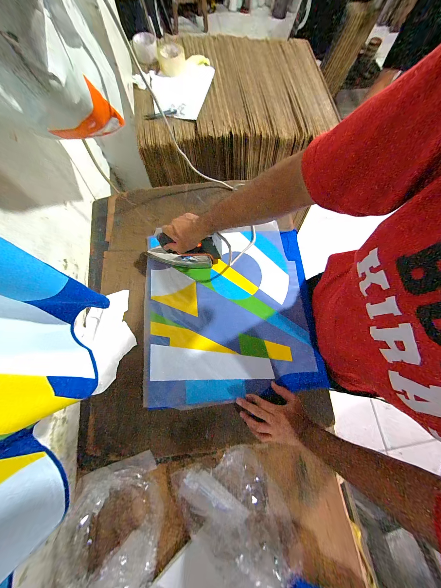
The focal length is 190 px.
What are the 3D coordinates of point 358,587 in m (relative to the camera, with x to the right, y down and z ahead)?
(0.286, 0.607, 0.398)

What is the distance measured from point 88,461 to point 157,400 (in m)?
0.189

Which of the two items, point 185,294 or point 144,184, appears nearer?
point 185,294

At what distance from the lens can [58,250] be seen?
479 mm

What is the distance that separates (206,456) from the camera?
45.5 cm

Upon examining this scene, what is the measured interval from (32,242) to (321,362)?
0.732 meters

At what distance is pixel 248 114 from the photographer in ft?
2.376

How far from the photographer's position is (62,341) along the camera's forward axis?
0.263 metres

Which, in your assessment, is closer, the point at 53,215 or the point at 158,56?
the point at 53,215

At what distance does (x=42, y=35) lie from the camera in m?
0.209

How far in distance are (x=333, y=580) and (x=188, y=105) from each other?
1.515m

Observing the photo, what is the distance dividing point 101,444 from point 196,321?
13.96 inches

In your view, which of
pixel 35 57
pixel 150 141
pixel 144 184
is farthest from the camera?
pixel 144 184

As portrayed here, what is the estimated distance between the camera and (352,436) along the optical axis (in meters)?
1.235

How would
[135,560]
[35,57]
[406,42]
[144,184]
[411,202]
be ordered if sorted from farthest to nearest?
[406,42]
[144,184]
[135,560]
[35,57]
[411,202]

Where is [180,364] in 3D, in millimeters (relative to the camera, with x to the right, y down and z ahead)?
(-106, 186, 511)

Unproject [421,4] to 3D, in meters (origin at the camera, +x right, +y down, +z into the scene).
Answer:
(1.253, -1.803, 1.198)

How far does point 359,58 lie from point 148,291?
2.782 meters

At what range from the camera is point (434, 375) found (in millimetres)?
202

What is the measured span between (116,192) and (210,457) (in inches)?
32.70

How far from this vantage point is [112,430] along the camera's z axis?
0.453m

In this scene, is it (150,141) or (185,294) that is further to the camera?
(150,141)

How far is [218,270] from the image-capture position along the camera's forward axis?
0.586m
